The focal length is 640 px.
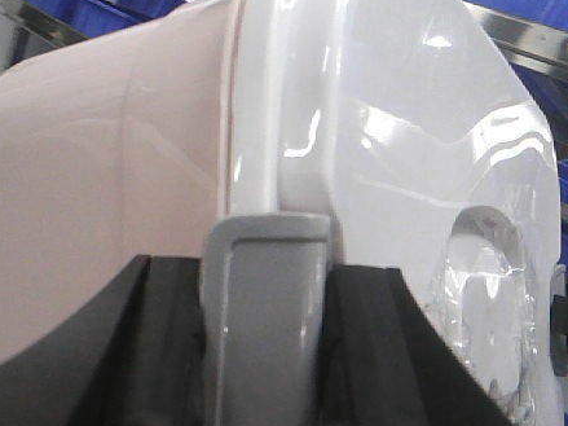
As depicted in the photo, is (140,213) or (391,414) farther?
(140,213)

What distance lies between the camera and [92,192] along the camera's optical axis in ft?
0.620

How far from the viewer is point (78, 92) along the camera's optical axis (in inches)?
7.91

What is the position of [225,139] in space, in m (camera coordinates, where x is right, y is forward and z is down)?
(-0.012, 0.130, -0.015)

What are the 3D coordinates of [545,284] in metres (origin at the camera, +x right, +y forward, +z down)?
(0.114, 0.290, 0.031)

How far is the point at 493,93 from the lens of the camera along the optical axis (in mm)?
232

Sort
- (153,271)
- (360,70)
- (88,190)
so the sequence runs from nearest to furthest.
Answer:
(153,271)
(360,70)
(88,190)

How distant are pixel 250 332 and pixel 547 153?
0.223 m

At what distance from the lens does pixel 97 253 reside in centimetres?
18.8

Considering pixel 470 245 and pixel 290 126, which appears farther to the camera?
pixel 470 245

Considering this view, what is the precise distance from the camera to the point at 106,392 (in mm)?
82

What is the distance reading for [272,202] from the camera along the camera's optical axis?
123 millimetres

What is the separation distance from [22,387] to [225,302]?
0.036 m

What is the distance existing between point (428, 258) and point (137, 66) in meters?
0.099

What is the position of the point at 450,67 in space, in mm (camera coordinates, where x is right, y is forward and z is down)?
(51, 199, -45)

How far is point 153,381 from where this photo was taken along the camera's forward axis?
0.282 ft

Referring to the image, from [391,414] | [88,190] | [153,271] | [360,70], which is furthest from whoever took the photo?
[88,190]

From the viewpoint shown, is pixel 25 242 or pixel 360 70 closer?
pixel 360 70

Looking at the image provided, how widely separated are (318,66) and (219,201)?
1.39 inches

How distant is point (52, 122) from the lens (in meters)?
0.208

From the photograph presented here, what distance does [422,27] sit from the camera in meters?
0.179

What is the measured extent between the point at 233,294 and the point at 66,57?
16.1 centimetres
